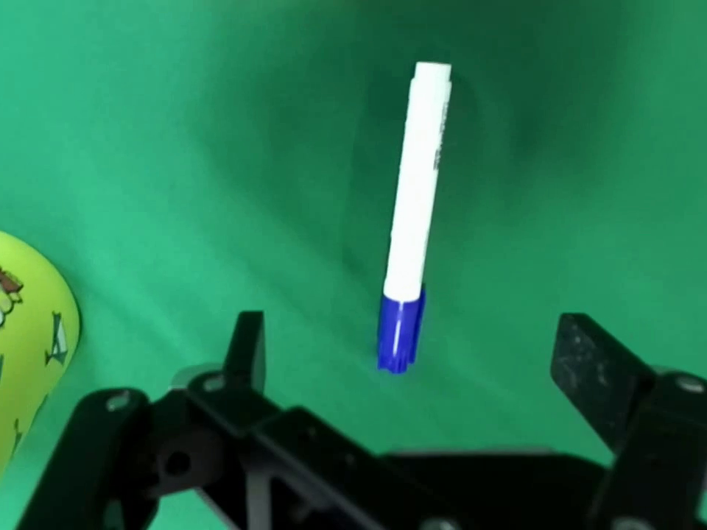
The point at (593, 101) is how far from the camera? Its depth is about 22.6 centimeters.
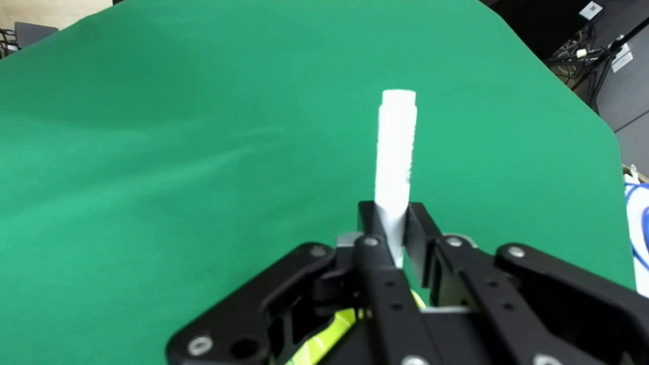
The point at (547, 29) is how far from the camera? Its depth is about 222.2 centimeters.
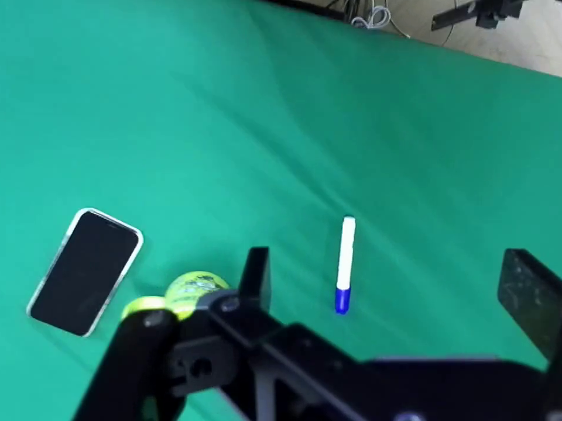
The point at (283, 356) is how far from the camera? Its depth is about 8.8 centimeters.
